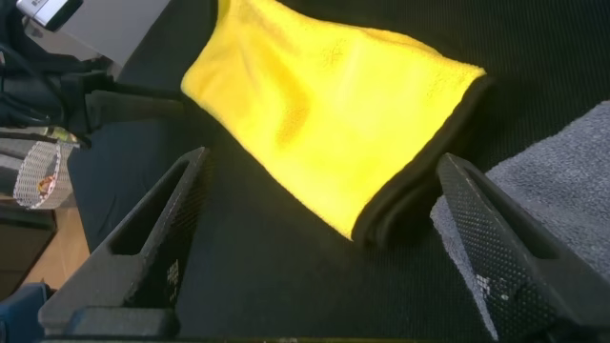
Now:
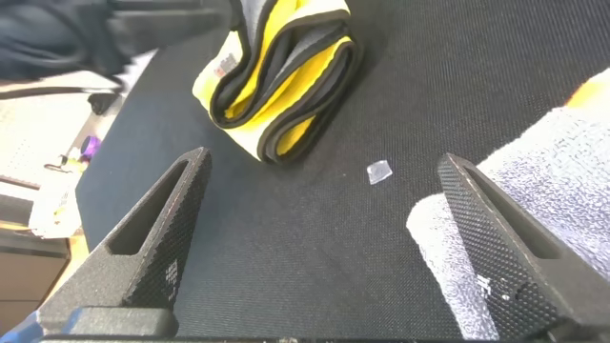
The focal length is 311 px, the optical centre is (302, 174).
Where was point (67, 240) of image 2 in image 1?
[53, 212]
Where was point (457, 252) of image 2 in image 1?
hidden
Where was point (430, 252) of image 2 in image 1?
[451, 244]
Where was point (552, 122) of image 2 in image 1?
[605, 115]
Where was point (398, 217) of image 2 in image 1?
[419, 206]
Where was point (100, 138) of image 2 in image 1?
hidden
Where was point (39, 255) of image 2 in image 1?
[24, 226]
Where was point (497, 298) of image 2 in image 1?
on the gripper
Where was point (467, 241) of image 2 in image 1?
on the gripper
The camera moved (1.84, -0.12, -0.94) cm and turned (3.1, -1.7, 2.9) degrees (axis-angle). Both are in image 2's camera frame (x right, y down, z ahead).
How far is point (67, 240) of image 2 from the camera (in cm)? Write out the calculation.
Match in image 1: (53, 212)
Lens distortion: small
Without the rotation = (53, 212) rotated by (-3.1, 1.7, -2.9) degrees = (68, 240)
Parallax in x = 68 − 67 = 1 px, too small to triangulate
Depth ≈ 204.7 cm
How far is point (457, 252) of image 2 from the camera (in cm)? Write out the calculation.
Match in image 1: hidden, so can't triangulate
Depth ≈ 15.6 cm
